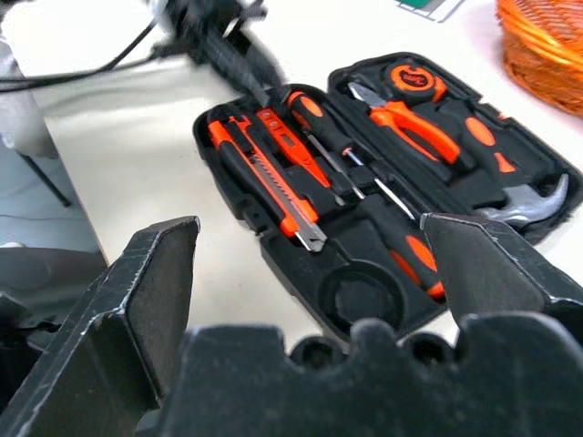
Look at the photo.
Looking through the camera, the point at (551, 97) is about 14.9 inches away.
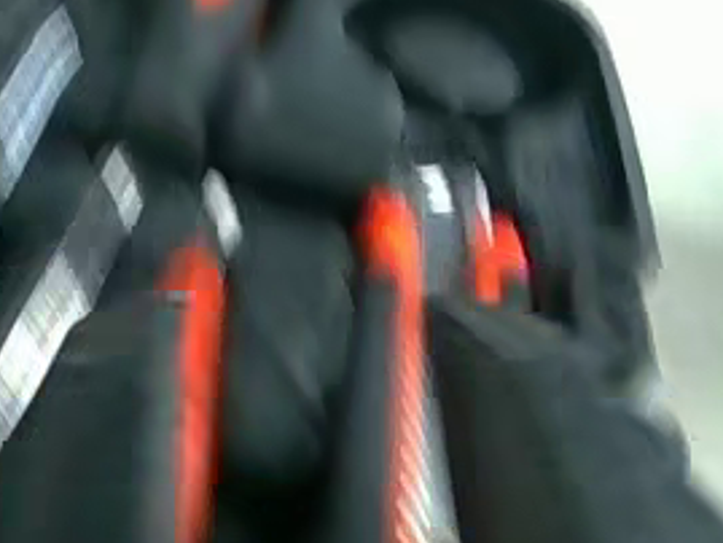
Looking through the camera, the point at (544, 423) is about 3.0 inches away.
